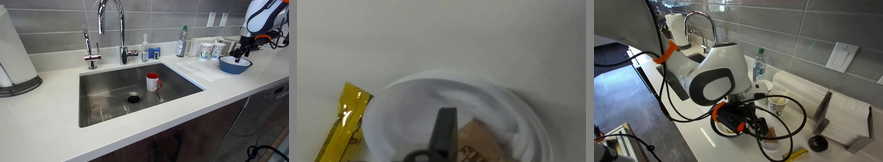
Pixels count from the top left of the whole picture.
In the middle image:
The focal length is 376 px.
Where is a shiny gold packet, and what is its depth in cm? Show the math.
Pixel: (339, 142)
Opposite edges: (326, 139), (358, 155)
Span in pixels = √((358 - 326)² + (155 - 139)²) = 36 px
True span ≈ 2.5 cm
Depth = focal length × true span / span in pixels = 376 × 2.5 / 36 = 26.1 cm
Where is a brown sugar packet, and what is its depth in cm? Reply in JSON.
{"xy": [492, 156], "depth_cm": 22.3}
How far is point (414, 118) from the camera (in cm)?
22.3
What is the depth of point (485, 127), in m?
0.22
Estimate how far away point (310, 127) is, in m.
0.28
